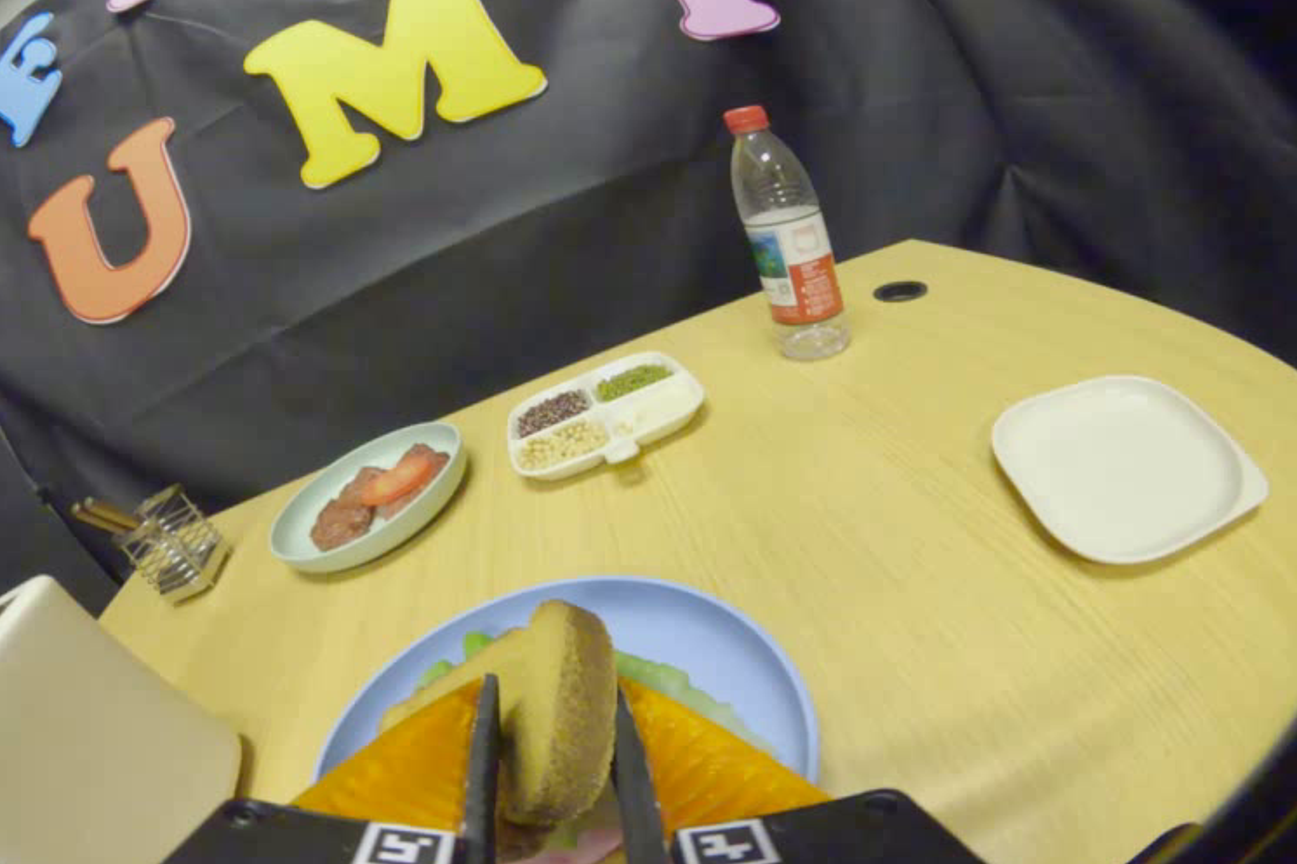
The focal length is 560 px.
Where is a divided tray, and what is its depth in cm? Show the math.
Pixel: (605, 416)
Endpoints: (509, 458), (697, 380)
Size in the image = √((697 − 509)² + (458 − 380)²) = 204 px
Physical size ≈ 16.9 cm
Depth = focal length × physical size ÷ size in the image = 560 × 16.9 ÷ 204 = 46.4 cm
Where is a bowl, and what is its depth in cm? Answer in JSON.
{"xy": [365, 499], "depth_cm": 47.2}
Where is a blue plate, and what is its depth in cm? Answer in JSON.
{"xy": [732, 651], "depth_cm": 19.7}
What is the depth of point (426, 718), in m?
0.12
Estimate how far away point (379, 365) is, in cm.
73.4
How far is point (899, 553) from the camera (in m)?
0.23
